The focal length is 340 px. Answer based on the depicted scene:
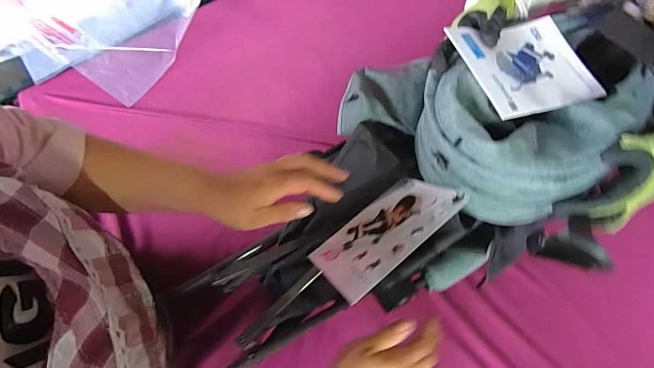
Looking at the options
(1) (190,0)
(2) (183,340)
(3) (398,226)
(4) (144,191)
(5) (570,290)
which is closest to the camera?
(4) (144,191)

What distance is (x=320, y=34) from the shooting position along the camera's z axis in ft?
2.650

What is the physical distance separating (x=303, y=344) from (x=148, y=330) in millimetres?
337

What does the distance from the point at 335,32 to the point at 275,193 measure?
575 millimetres

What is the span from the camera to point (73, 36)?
72.5 centimetres

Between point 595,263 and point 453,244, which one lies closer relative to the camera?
point 595,263

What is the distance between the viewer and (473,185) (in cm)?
44.0

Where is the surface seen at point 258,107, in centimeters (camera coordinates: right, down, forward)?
(-14.7, -16.3, 73.2)

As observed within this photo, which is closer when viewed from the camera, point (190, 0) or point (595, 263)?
point (595, 263)

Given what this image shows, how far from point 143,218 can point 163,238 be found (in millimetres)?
50

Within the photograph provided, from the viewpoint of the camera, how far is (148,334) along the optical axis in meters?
0.298

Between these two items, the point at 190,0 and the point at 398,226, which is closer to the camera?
the point at 398,226

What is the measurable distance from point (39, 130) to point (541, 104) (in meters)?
0.569

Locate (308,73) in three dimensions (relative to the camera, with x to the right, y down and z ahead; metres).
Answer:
(-0.042, -0.250, 0.770)

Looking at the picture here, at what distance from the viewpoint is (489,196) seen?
1.443 feet

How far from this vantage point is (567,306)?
0.614 meters

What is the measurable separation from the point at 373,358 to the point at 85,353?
0.290 metres

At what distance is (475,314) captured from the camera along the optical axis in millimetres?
624

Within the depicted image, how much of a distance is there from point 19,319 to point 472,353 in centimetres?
62.5

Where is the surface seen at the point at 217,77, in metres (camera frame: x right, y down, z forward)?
(-0.240, -0.234, 0.750)

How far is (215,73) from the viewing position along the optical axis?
754 mm

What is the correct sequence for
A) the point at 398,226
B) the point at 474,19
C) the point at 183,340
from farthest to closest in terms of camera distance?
1. the point at 183,340
2. the point at 474,19
3. the point at 398,226

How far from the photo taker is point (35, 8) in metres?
0.743
